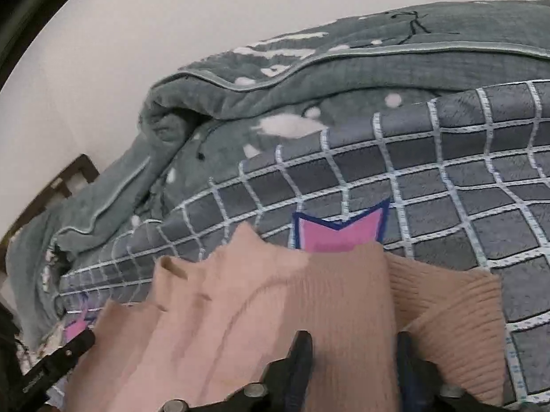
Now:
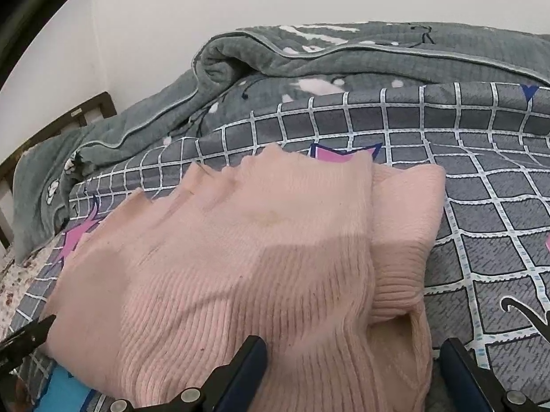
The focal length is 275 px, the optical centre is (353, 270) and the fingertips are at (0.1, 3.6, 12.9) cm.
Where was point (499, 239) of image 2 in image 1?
out of view
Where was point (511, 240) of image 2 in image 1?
out of view
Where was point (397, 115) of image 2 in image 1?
[403, 150]
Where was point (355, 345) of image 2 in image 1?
out of view
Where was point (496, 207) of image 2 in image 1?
out of view
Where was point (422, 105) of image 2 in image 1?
[437, 132]
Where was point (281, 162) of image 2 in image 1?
[255, 261]
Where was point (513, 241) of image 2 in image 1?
out of view
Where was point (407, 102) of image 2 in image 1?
[415, 131]
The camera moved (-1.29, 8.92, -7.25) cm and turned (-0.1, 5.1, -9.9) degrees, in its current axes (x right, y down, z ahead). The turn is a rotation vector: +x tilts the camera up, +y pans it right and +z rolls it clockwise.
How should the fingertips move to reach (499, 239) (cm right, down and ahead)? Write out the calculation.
In image 1: out of view, so can't triangulate
Depth ≈ 15.6 cm
Right of the camera ≈ 9.3 cm
Down from the camera ≈ -2.0 cm
From the fingertips = (right, down, depth) - fingertips = (9.3, -2.0, 15.6) - (0.1, 3.6, 12.9) = (9.2, -5.6, 2.7) cm
If I closed now, would that point be between the fingertips? no
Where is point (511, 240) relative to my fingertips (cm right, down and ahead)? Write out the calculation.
In image 1: out of view, so can't triangulate
Depth ≈ 15.4 cm
Right of the camera ≈ 10.1 cm
Down from the camera ≈ -1.9 cm
From the fingertips = (right, down, depth) - fingertips = (10.1, -1.9, 15.4) - (0.1, 3.6, 12.9) = (10.0, -5.5, 2.5) cm
If I closed now, would that point be between the fingertips? no
